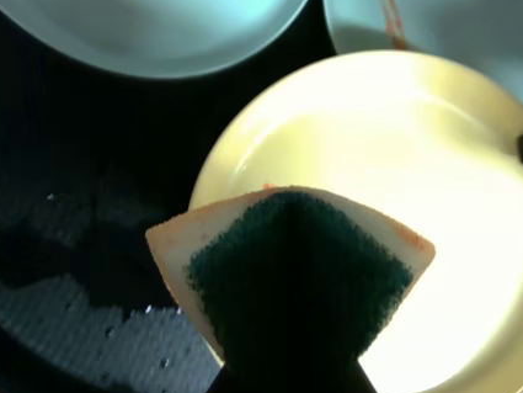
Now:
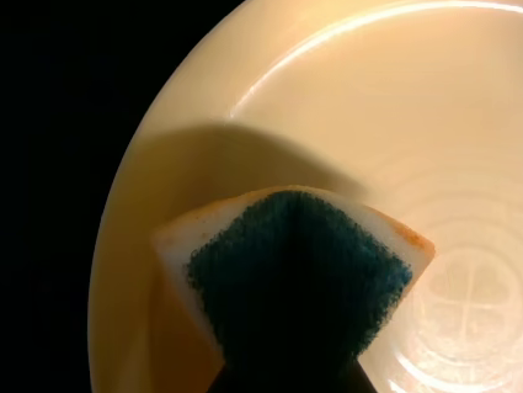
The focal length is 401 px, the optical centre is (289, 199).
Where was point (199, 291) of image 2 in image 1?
on the gripper
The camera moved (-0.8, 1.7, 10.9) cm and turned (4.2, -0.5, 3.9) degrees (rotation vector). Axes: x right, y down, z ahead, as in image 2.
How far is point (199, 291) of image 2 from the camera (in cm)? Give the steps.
Same point in image 1: it moves with the camera, so can't triangulate
Estimated depth ≈ 6.6 cm
